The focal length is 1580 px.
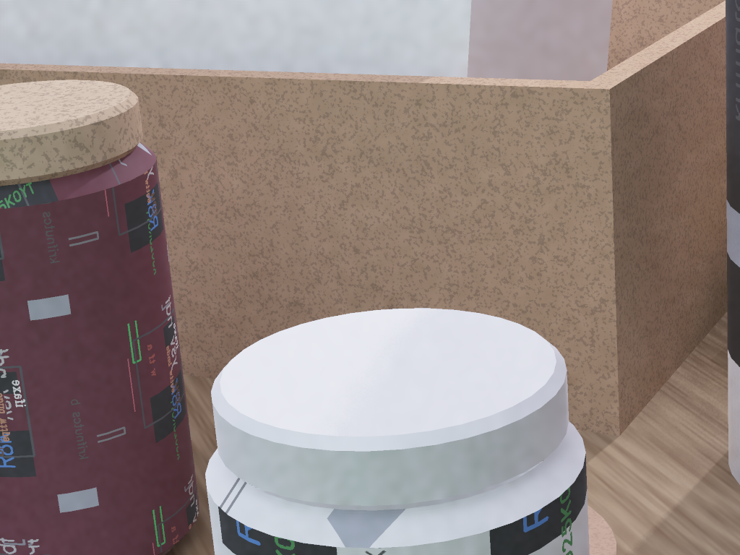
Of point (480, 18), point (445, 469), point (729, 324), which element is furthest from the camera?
point (480, 18)

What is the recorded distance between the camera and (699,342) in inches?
24.15

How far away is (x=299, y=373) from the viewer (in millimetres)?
320

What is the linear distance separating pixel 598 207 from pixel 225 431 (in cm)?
23.8

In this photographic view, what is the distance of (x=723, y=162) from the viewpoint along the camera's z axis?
621 millimetres

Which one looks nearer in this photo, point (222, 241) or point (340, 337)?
point (340, 337)

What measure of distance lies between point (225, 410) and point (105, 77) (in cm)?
31.3

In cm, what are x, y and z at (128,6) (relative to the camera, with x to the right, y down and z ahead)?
(-9.4, -10.6, 61.8)

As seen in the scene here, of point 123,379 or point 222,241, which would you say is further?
point 222,241

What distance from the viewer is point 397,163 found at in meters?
0.55

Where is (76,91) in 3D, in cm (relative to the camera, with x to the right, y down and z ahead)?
(-8.6, -5.5, 46.6)

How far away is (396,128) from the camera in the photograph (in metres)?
0.54

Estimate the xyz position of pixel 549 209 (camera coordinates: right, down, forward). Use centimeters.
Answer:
(5.9, -2.3, 52.4)

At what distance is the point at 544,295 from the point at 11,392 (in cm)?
18.7

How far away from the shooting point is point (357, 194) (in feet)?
1.83

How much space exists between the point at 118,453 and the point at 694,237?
249mm

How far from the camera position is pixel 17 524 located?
45.4 centimetres

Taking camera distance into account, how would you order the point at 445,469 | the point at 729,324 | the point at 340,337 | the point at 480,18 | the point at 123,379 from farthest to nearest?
1. the point at 480,18
2. the point at 729,324
3. the point at 123,379
4. the point at 340,337
5. the point at 445,469

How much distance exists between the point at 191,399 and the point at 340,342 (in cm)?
27.3

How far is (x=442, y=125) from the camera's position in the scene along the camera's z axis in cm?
53.3

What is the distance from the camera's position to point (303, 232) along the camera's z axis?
57.5 centimetres

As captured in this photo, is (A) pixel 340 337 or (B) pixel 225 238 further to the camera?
(B) pixel 225 238

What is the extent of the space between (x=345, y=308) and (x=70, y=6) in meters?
0.17
